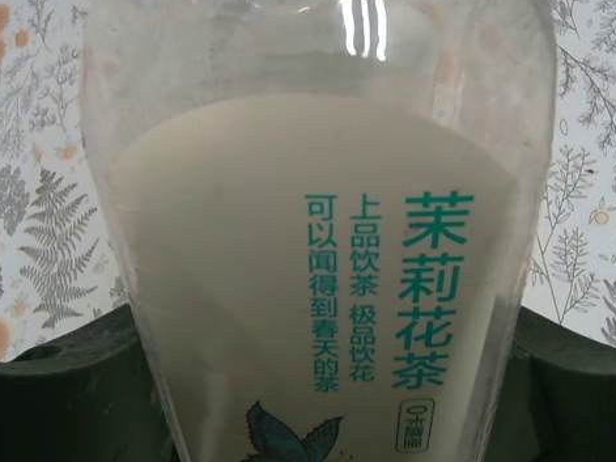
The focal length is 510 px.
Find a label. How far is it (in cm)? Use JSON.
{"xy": [315, 248], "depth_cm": 5.7}
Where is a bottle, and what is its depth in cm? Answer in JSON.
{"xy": [297, 178], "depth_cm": 5.4}
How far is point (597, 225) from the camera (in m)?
0.322
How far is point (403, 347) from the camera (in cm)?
6.4
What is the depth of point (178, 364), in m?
0.074
